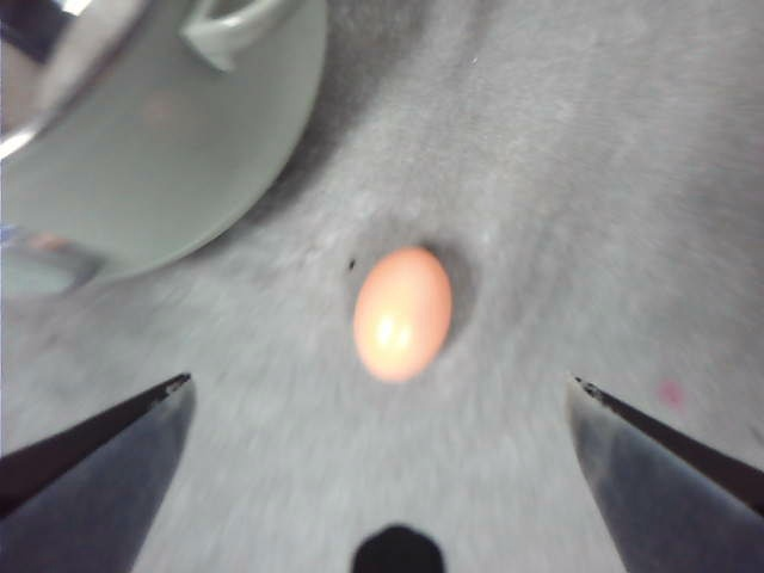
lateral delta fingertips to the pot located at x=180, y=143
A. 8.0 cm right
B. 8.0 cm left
B

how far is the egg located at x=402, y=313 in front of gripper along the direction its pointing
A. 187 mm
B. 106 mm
B

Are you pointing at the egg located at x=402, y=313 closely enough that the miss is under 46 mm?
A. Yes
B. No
A

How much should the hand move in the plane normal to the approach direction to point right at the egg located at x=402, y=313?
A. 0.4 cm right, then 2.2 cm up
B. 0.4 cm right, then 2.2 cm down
B

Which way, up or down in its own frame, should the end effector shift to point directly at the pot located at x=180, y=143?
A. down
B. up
B

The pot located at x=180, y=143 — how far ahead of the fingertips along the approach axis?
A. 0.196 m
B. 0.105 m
B

